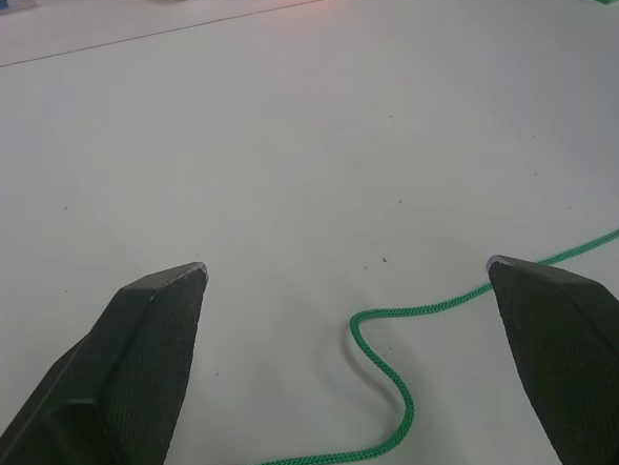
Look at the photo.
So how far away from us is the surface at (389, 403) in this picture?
approx. 13.3 cm
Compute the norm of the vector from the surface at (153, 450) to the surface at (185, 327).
approx. 2.5 cm
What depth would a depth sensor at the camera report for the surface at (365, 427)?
approx. 12.8 cm
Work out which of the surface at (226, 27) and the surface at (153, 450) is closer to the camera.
the surface at (153, 450)
